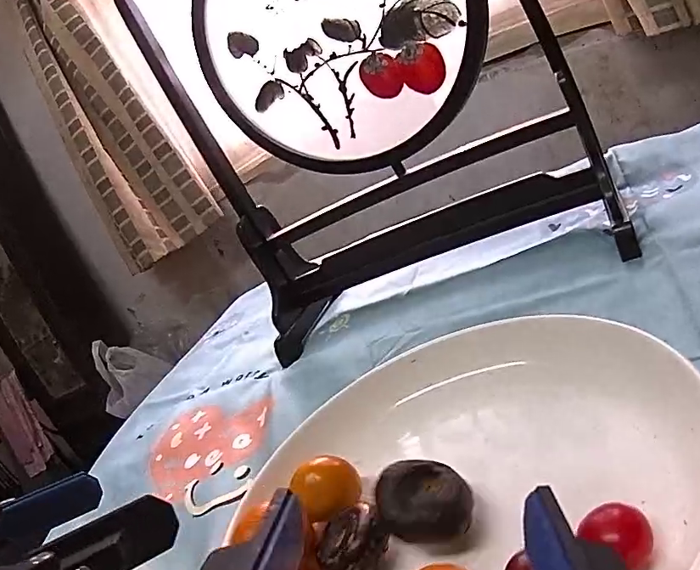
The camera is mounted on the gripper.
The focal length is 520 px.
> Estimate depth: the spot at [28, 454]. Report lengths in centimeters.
Depth: 173.8 cm.
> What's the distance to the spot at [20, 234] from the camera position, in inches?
Maybe 56.7 in.
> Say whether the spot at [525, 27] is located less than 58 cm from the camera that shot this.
nope
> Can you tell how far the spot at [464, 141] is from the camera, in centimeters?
Depth: 104.9 cm.
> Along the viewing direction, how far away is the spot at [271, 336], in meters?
Approximately 0.623 m.
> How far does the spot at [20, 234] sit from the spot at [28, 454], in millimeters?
I'd say 903 mm.
